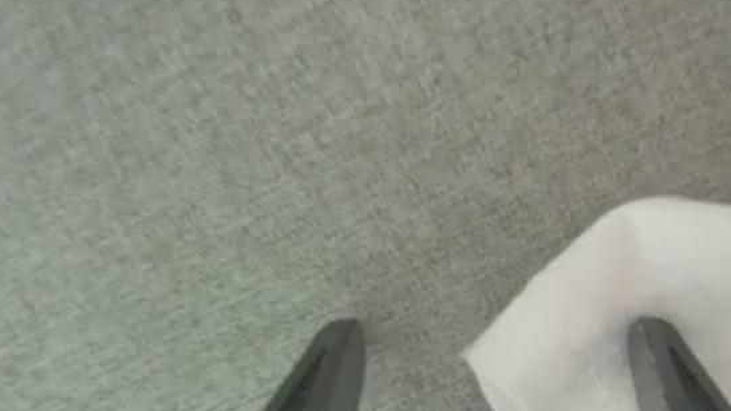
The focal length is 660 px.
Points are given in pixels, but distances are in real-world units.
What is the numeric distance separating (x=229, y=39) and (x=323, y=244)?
3.5cm

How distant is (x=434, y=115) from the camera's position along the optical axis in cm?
10.2

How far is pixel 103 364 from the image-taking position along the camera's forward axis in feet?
0.403

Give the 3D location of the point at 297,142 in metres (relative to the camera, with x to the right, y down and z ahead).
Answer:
(-0.010, -0.010, 0.109)

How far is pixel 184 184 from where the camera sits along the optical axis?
11.6cm

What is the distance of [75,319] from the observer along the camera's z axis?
124mm

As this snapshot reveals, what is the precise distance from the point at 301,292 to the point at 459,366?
0.092ft

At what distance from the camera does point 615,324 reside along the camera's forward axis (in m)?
0.094

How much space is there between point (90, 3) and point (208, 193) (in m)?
0.036

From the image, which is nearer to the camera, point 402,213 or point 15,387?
point 402,213

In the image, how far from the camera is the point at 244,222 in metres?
0.113

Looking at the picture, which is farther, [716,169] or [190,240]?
[190,240]

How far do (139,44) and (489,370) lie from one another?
0.249 feet

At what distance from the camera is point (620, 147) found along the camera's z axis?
0.094 meters

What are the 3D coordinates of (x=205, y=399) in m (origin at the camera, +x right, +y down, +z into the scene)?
(-0.026, 0.033, 0.118)

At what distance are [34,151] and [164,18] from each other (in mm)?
32

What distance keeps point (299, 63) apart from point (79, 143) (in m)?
0.040

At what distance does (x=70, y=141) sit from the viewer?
12.2 cm

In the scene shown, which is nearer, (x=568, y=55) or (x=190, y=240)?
(x=568, y=55)

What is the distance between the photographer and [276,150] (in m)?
0.111

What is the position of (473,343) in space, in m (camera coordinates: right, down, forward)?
(0.017, 0.022, 0.103)
